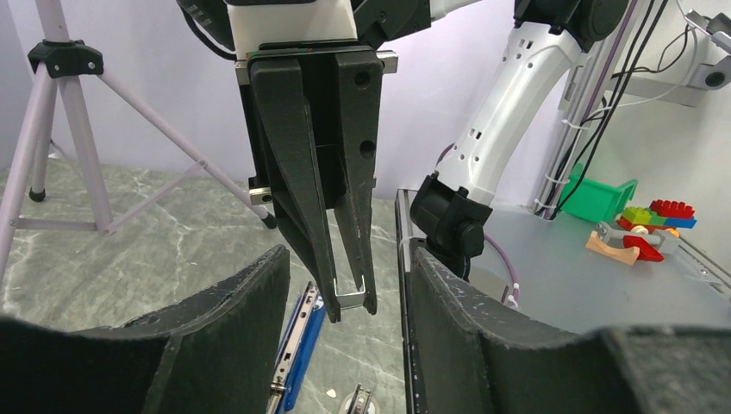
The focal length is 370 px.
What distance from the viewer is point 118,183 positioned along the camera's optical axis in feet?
2.170

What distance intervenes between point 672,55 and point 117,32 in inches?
37.43

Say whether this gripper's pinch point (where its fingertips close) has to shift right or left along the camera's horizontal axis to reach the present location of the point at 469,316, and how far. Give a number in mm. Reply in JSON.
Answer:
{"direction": "right", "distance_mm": 28}

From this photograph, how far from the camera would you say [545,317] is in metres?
0.482

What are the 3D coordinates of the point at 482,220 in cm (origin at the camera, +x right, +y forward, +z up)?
(13.8, 43.6, -1.3)

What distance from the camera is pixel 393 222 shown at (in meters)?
0.660

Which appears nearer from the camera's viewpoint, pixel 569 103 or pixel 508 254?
pixel 508 254

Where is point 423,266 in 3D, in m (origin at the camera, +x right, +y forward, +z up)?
(0.019, 0.120, -0.018)

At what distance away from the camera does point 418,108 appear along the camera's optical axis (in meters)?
0.686

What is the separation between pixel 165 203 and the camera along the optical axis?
2.043ft

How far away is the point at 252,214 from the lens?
62.6 centimetres

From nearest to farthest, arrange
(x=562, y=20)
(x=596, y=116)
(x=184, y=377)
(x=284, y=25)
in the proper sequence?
1. (x=184, y=377)
2. (x=284, y=25)
3. (x=562, y=20)
4. (x=596, y=116)

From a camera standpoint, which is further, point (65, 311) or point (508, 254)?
point (508, 254)

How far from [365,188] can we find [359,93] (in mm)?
45

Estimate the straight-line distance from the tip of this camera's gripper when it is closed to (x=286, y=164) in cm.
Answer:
5.4

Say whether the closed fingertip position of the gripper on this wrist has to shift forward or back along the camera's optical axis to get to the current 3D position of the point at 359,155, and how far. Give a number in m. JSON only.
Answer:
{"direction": "forward", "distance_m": 0.032}

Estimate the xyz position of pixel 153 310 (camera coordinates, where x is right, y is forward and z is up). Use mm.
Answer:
(-240, 421, -115)

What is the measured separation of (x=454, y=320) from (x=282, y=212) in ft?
0.476

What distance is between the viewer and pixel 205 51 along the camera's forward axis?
645 mm

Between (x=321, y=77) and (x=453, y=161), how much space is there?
282 millimetres

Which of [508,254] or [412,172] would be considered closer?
[508,254]

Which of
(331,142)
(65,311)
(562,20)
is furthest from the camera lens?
(65,311)

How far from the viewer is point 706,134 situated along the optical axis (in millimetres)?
729

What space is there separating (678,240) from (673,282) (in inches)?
5.63

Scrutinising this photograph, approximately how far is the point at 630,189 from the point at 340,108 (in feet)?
2.712

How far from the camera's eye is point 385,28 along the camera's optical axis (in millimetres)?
250

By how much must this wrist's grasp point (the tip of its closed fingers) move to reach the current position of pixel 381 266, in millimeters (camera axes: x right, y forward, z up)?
(31, 393, -66)
